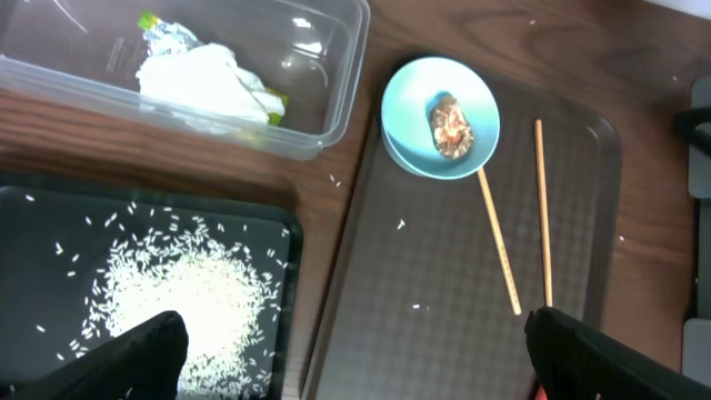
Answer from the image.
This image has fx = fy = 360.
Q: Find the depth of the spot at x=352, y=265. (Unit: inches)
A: 14.0
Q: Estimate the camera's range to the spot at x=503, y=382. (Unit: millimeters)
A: 370
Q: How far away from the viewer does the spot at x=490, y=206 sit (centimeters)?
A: 39.2
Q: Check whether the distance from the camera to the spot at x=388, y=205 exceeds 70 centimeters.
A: no
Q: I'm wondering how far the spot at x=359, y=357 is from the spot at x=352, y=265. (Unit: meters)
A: 0.087
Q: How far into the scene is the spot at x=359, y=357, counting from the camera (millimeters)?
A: 343
